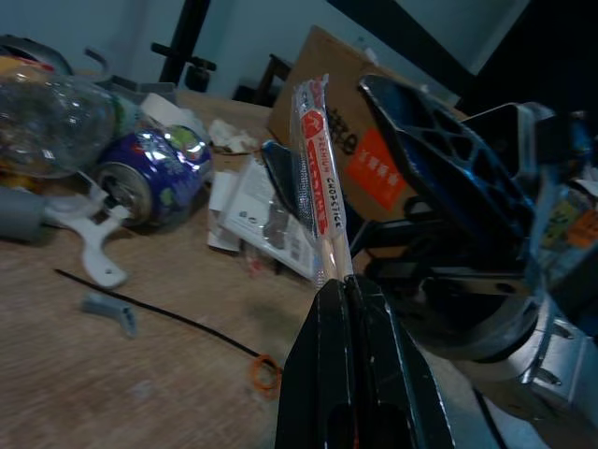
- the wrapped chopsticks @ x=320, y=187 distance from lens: 133mm
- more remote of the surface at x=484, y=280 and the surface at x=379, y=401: The surface at x=484, y=280
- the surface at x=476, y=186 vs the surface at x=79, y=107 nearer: The surface at x=476, y=186
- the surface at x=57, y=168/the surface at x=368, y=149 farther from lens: The surface at x=368, y=149
